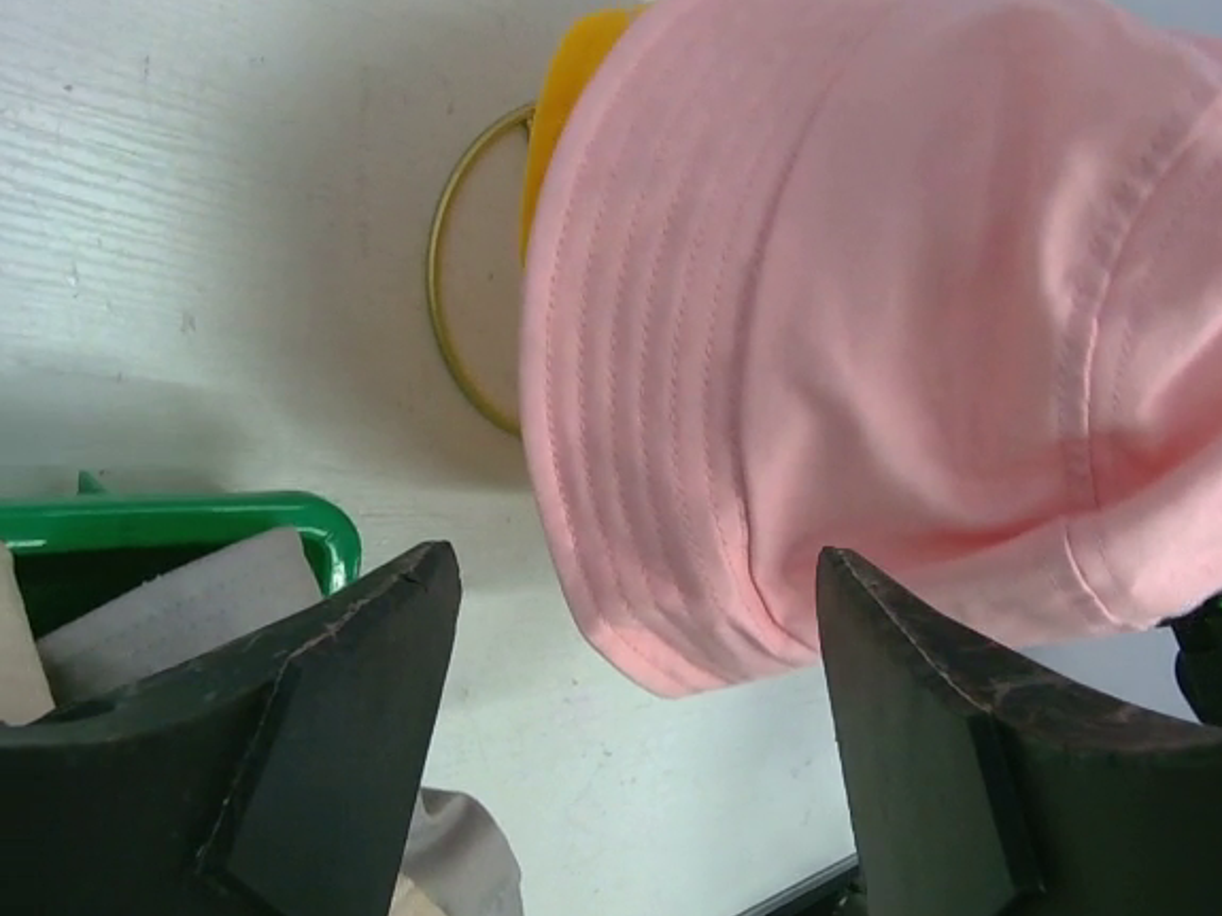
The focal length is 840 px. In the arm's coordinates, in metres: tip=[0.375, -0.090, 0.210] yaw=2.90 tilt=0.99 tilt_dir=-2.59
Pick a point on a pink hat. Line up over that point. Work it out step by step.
Pink hat: at (961, 283)
Going straight down, the gripper lands at: (233, 426)
Gap right in the picture ≈ 0.078 m
Gap up in the picture ≈ 0.048 m
Picture right, in the arm's axes = (cos(yaw), sin(yaw)) = (cos(2.90), sin(2.90)) = (-0.971, 0.239)
Picture up, in the arm's axes = (-sin(yaw), cos(yaw)) = (-0.239, -0.971)
Move = gap right × picture right + gap up × picture up = 0.078 × (-0.971, 0.239) + 0.048 × (-0.239, -0.971) = (-0.087, -0.028) m
Goal = tip + move = (0.375, -0.090) + (-0.087, -0.028) = (0.288, -0.118) m
Distance to move = √((-0.087)² + (-0.028)²) = 0.091 m
Lined up before moving (within 0.02 m)? 0.091 ≥ 0.02, so no
